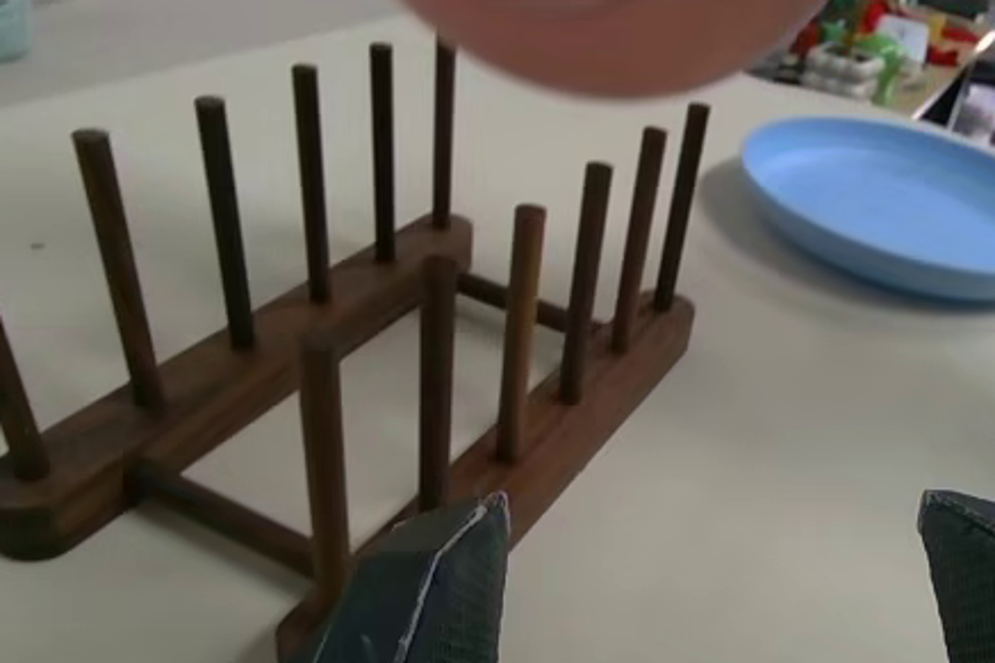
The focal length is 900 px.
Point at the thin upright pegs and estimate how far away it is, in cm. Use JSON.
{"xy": [228, 224], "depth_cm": 25.8}
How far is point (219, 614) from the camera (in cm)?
22.3
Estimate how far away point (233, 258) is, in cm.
26.4
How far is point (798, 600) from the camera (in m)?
0.257
